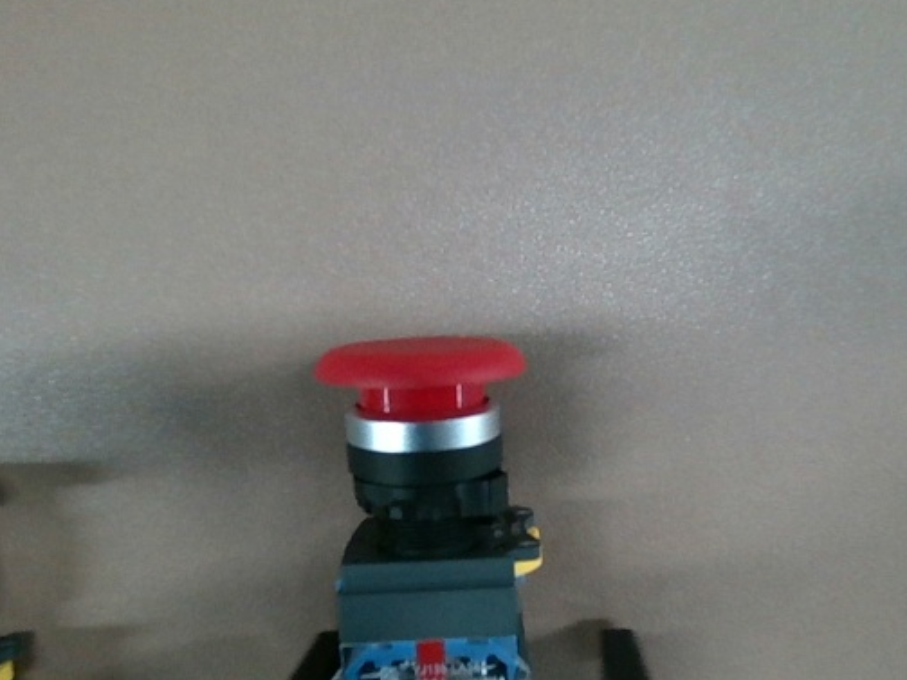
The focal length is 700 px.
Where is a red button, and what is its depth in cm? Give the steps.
Pixel: (415, 377)
Opposite edges: (320, 379), (502, 379)
Apparent size = 502 - 320 = 182 px
Real size ≈ 3.5 cm
Depth = focal length × real size / apparent size = 700 × 3.5 / 182 = 13.5 cm
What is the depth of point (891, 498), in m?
0.163
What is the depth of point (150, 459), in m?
0.153
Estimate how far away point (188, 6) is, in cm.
14.2
